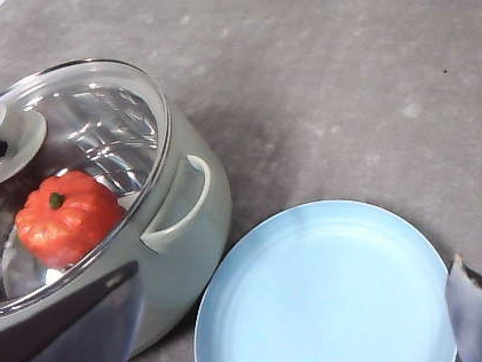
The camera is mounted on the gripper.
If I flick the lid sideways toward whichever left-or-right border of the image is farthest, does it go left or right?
right

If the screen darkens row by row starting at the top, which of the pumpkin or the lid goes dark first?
the lid

